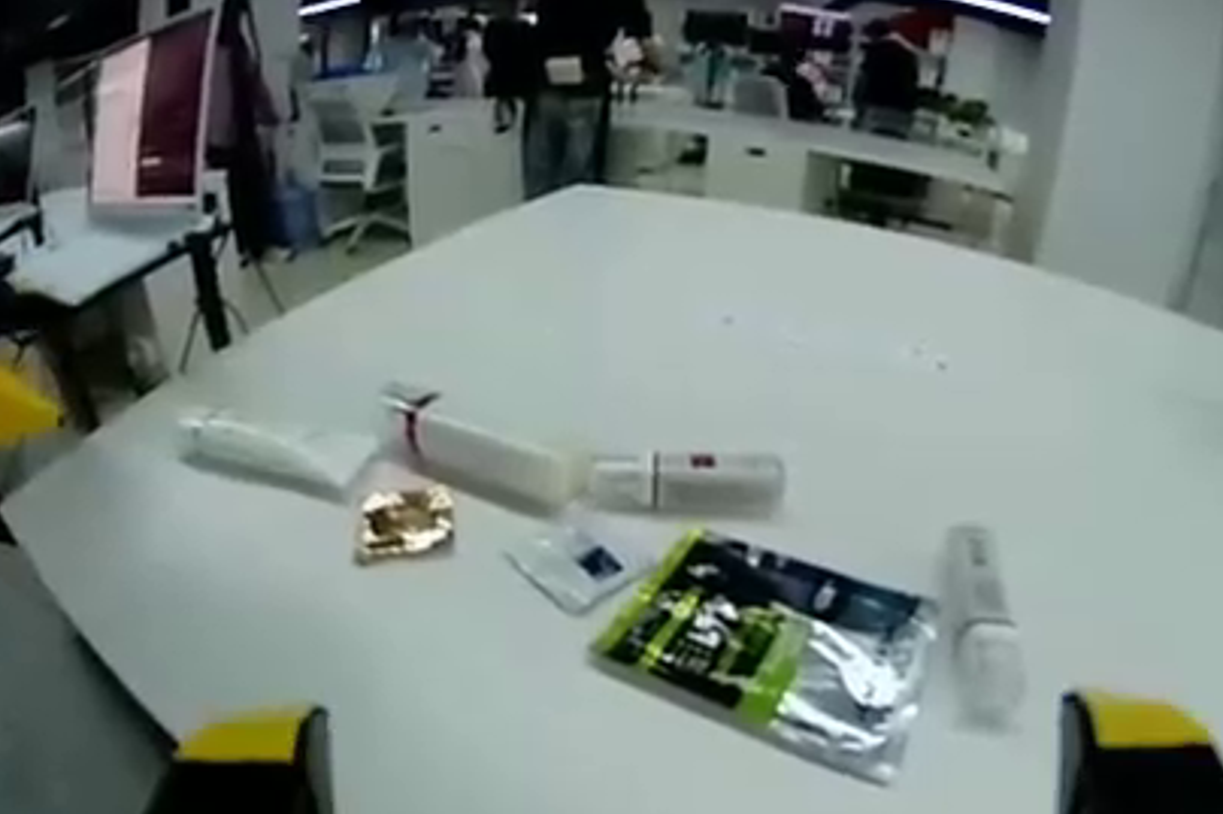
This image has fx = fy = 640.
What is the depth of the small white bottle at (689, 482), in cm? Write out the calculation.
True span ≈ 12.2 cm
Opposite edges: (588, 482), (782, 482)
Span in the image = 782 − 588 = 194 px
Depth = focal length × true span / span in the image = 640 × 12.2 / 194 = 40.2 cm
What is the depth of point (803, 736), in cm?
26.1
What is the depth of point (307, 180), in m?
2.931
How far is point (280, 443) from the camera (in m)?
0.383
